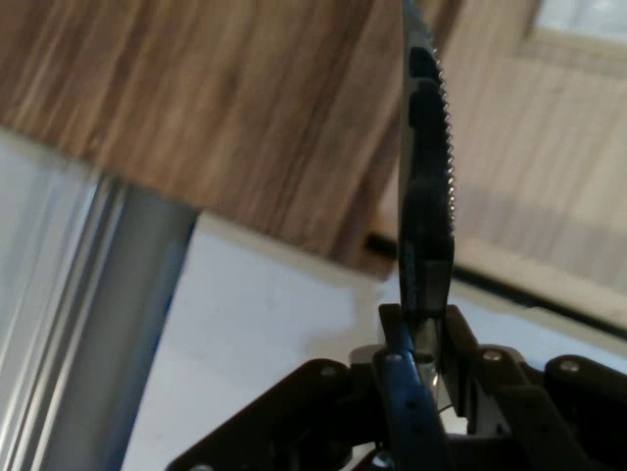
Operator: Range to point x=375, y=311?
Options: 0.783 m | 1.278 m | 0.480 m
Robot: 0.480 m
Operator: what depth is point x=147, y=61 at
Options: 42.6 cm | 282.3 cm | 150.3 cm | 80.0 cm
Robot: 42.6 cm
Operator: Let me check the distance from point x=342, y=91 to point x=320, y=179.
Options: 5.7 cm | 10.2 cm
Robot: 5.7 cm
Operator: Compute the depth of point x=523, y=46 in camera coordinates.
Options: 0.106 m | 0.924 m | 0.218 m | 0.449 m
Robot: 0.449 m
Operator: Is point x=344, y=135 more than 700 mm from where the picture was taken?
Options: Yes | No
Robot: No
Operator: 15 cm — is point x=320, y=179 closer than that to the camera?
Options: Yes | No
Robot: No
